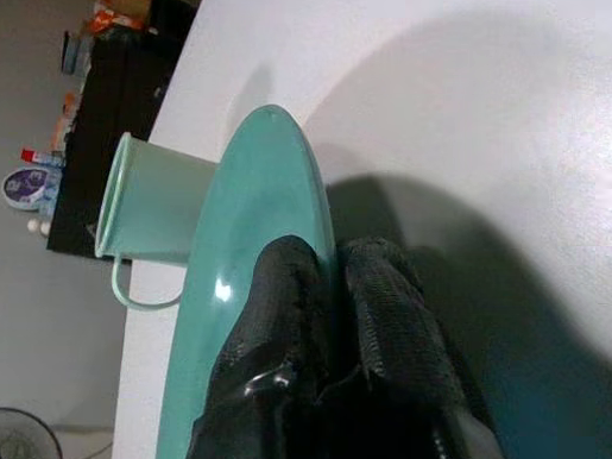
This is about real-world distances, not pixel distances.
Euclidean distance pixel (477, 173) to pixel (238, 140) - 10.9cm
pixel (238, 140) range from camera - 21.0cm
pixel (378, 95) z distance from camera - 19.5cm
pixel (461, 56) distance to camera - 15.0cm
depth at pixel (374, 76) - 19.9cm
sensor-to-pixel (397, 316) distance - 6.8cm
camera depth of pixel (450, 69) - 15.5cm
